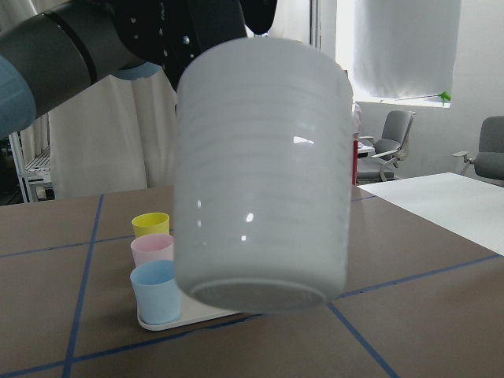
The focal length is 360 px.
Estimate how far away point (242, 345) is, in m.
0.52
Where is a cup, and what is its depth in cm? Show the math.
Position in the image: (156, 290)
Opposite edges: (149, 261), (164, 323)
Size in pixels = √((164 - 149)² + (323 - 261)²) = 64 px
True size ≈ 9.9 cm
Depth = focal length × true size / size in pixels = 360 × 9.9 / 64 = 55.7 cm
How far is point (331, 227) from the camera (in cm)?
13.4
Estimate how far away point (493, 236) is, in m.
1.03
